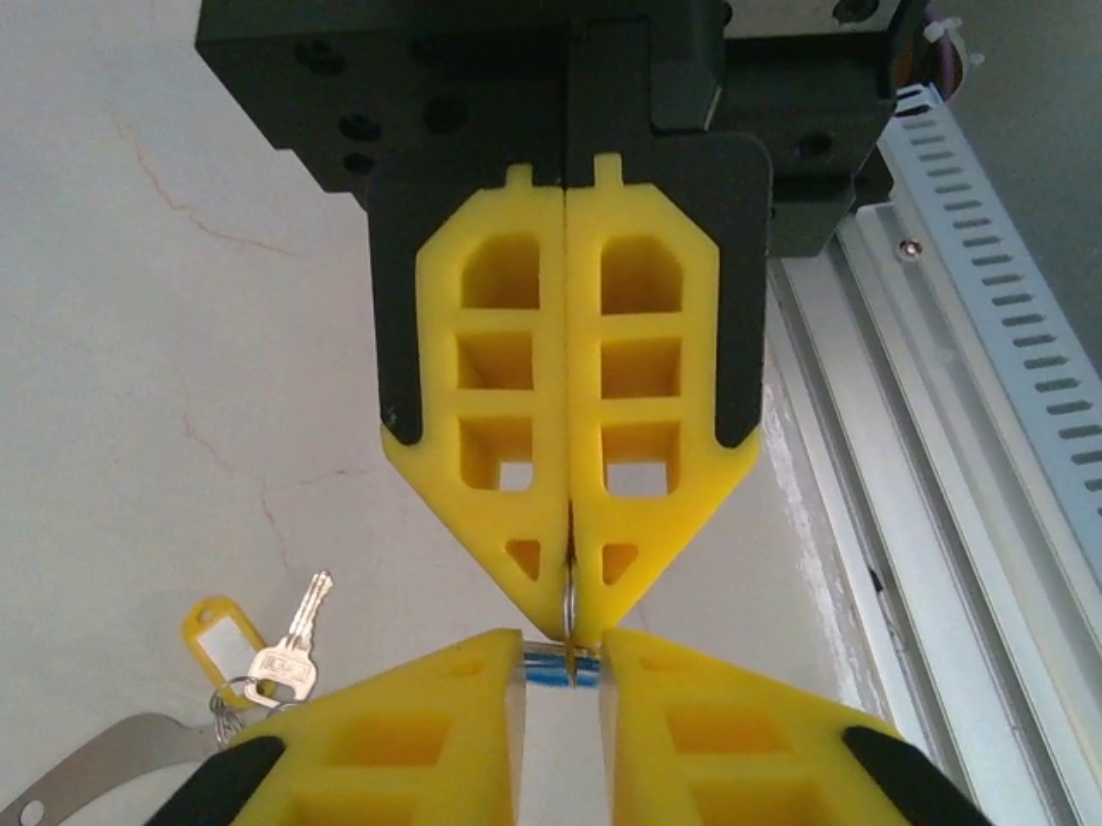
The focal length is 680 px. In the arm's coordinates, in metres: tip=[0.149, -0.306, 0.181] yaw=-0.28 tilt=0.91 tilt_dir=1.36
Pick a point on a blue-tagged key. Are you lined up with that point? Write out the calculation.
Blue-tagged key: pixel (550, 668)
Where the gripper would land, going straight down: (608, 714)
Offset right in the image ≈ -0.002 m
Offset up in the image ≈ 0.000 m
Image right, in the arm's axes = (cos(yaw), sin(yaw)) = (cos(-0.28), sin(-0.28)) = (0.961, -0.276)
Image up, in the arm's axes = (-sin(yaw), cos(yaw)) = (0.276, 0.961)
Move = offset right × image right + offset up × image up = -0.002 × (0.961, -0.276) + 0.000 × (0.276, 0.961) = (-0.002, 0.001) m
New position = tip + move = (0.149, -0.306) + (-0.002, 0.001) = (0.147, -0.305) m
Distance to move = √((-0.002)² + 0.001²) = 0.002 m
Lined up (within 0.02 m)? 0.002 < 0.02, so yes
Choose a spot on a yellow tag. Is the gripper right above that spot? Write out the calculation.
Yellow tag: pixel (224, 628)
Where the gripper would land, going straight down: (608, 714)
Offset right in the image ≈ -0.148 m
Offset up in the image ≈ 0.032 m
Image right, in the arm's axes = (cos(yaw), sin(yaw)) = (cos(-0.28), sin(-0.28)) = (0.961, -0.276)
Image up, in the arm's axes = (-sin(yaw), cos(yaw)) = (0.276, 0.961)
Move = offset right × image right + offset up × image up = -0.148 × (0.961, -0.276) + 0.032 × (0.276, 0.961) = (-0.133, 0.072) m
New position = tip + move = (0.149, -0.306) + (-0.133, 0.072) = (0.016, -0.234) m
Distance to move = √((-0.133)² + 0.072²) = 0.151 m
Lined up (within 0.02 m)? 0.151 ≥ 0.02, so no
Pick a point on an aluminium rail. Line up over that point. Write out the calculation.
Aluminium rail: pixel (930, 448)
Where the gripper would land, going straight down: (608, 714)
Offset right in the image ≈ 0.136 m
Offset up in the image ≈ 0.097 m
Image right, in the arm's axes = (cos(yaw), sin(yaw)) = (cos(-0.28), sin(-0.28)) = (0.961, -0.276)
Image up, in the arm's axes = (-sin(yaw), cos(yaw)) = (0.276, 0.961)
Move = offset right × image right + offset up × image up = 0.136 × (0.961, -0.276) + 0.097 × (0.276, 0.961) = (0.157, 0.056) m
New position = tip + move = (0.149, -0.306) + (0.157, 0.056) = (0.306, -0.250) m
Distance to move = √(0.157² + 0.056²) = 0.167 m
Already lined up (within 0.02 m)? 0.167 ≥ 0.02, so no
